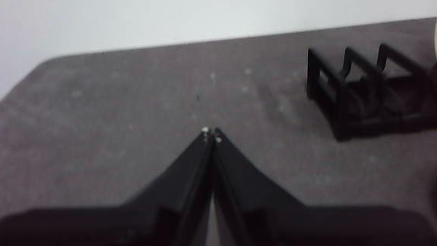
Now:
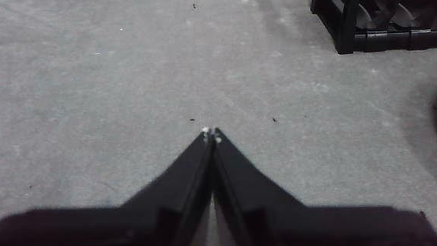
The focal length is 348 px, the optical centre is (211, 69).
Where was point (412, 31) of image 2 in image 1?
[403, 116]
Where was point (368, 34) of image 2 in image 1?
[362, 121]
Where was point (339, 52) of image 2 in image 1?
[338, 139]
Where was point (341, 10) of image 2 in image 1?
[333, 99]
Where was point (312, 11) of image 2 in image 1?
[309, 98]
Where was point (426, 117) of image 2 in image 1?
[426, 205]
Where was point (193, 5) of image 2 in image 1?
[197, 97]
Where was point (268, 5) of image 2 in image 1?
[267, 93]
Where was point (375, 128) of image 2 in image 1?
hidden
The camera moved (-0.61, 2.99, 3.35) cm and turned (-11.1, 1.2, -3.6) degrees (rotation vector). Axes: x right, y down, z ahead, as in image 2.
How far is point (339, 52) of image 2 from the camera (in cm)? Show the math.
Same point in image 1: (338, 139)
Lens distortion: small
With the camera's turn undone = (338, 139) rotated by (11.1, -1.2, 3.6) degrees = (325, 78)
Parallax in y = 78 - 52 = 26 px
Pixels from centre = 78 - 69 = 9 px
Depth = (focal length × move down - pixels from centre × move ahead) / parallax = (348 × 2.99 - 9 × 3.35) / 26 = (1040.52 - 30.15) / 26 = 1010.37 / 26 = 38.9 cm
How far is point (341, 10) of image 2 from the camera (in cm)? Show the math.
Same point in image 1: (333, 99)
Lens distortion: small
With the camera's turn undone = (333, 99) rotated by (11.1, -1.2, 3.6) degrees = (325, 39)
Parallax in y = 39 - 10 = 29 px
Pixels from centre = 39 - 69 = -30 px
Depth = (focal length × move down - pixels from centre × move ahead) / parallax = (348 × 2.99 - (-30) × 3.35) / 29 = (1040.52 - (-100.5)) / 29 = 1141.02 / 29 = 39.3 cm
